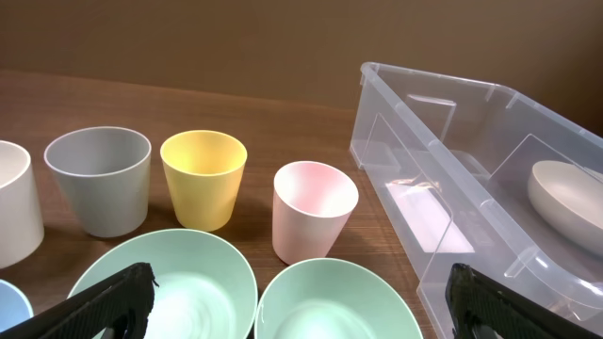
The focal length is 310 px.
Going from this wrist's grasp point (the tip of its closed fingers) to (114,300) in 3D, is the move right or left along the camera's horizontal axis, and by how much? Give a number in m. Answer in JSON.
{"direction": "left", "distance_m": 0.046}

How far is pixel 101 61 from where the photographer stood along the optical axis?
1.706 ft

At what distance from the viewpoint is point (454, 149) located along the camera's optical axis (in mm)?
566

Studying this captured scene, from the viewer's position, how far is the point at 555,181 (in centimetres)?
42.1

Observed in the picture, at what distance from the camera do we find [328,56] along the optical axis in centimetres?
57.5

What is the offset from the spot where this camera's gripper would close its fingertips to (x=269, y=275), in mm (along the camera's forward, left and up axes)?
(188, 29, -64)

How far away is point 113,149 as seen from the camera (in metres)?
0.290

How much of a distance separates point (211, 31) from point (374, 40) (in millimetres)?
294

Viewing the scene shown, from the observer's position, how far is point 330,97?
0.625 meters

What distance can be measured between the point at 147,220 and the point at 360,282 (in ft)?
0.704

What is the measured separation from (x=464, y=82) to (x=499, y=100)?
0.074 metres

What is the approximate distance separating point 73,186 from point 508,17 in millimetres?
735

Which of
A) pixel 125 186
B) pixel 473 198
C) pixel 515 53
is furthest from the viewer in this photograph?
pixel 515 53

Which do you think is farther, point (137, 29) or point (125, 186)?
point (137, 29)

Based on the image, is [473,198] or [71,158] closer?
[473,198]

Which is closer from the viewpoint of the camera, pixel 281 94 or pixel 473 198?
pixel 473 198

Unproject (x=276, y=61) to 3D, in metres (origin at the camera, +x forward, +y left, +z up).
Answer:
(0.566, 0.049, 0.202)

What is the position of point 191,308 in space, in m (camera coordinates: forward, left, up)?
(0.242, 0.088, -0.110)

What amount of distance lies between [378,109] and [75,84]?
493 mm

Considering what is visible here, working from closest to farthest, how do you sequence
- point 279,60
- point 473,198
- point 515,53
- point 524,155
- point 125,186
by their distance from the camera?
point 473,198
point 125,186
point 524,155
point 279,60
point 515,53

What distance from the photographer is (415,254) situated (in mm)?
324

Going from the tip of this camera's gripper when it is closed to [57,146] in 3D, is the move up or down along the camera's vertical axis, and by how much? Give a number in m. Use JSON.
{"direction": "up", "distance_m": 0.054}

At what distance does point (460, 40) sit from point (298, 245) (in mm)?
551

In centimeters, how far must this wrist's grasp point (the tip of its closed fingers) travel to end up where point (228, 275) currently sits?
17.0

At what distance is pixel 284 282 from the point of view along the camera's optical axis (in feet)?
0.764

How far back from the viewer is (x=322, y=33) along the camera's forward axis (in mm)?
549

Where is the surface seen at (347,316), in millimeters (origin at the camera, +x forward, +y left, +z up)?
(258, -38, -124)
